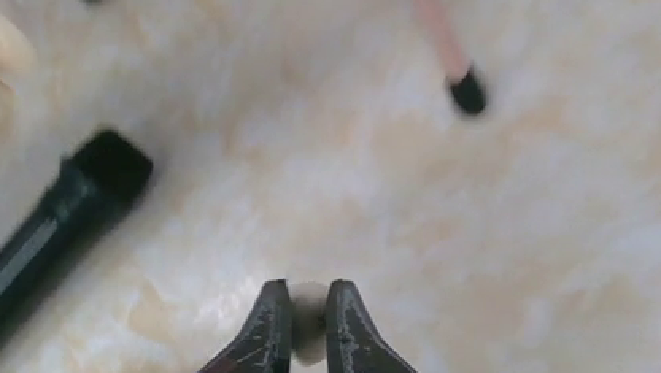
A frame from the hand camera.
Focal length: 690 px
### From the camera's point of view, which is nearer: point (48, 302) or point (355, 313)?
point (355, 313)

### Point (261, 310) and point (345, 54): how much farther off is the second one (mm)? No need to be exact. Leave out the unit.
315

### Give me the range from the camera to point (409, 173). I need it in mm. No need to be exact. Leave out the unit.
394

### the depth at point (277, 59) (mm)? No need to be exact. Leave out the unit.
448

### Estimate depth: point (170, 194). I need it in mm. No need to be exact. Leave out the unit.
426

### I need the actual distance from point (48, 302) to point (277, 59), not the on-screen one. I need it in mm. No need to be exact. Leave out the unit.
208

